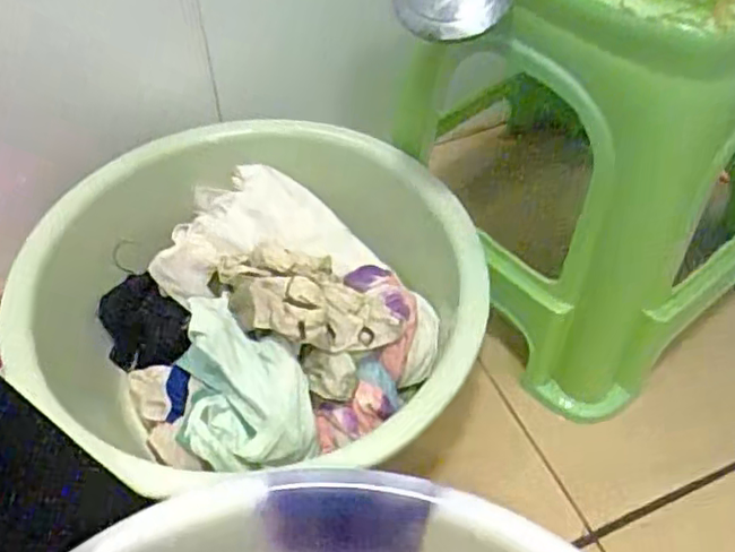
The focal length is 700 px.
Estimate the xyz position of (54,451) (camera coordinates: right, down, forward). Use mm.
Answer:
(-175, 98, 394)

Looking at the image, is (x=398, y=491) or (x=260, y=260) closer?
(x=398, y=491)

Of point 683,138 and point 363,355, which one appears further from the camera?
point 363,355

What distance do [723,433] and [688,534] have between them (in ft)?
0.33

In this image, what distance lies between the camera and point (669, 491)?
1.935ft

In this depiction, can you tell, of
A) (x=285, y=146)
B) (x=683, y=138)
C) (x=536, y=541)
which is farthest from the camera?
(x=285, y=146)

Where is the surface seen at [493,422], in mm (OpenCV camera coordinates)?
(110, 128, 614)

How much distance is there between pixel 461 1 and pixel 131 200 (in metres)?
0.36

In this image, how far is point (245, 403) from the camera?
21.54 inches

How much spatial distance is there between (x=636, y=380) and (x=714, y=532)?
13.3cm

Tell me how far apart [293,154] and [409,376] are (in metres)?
0.24

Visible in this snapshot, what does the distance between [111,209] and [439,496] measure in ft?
1.35

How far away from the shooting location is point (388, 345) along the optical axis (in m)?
0.56

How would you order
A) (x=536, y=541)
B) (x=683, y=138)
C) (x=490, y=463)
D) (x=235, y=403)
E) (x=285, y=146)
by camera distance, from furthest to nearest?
(x=285, y=146) > (x=490, y=463) > (x=235, y=403) > (x=683, y=138) > (x=536, y=541)

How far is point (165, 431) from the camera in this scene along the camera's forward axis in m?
0.55

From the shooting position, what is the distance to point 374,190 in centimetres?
65.4

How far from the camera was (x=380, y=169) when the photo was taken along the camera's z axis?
642 mm

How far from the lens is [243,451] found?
0.54 meters

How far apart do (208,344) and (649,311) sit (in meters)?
0.36

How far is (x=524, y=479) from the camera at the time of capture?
1.960 ft

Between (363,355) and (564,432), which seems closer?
(363,355)

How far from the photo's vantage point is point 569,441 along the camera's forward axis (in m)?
0.63

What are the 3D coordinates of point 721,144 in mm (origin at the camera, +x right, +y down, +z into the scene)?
(237, -88, 471)
